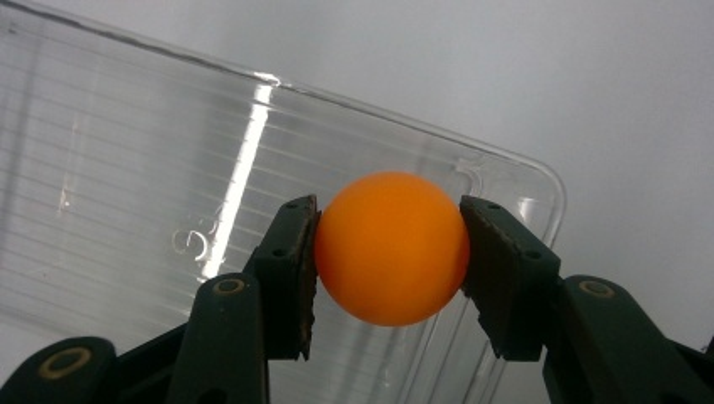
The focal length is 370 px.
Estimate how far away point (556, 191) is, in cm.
16.5
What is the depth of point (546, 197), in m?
0.17
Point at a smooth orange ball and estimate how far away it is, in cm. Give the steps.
Pixel: (393, 236)
Endpoints: (391, 172), (391, 325)
Span in pixels = 325 - 172 = 153 px
True span ~ 3.6 cm
Distance = focal length * true span / span in pixels = 370 * 3.6 / 153 = 8.7 cm
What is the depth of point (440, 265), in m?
0.08
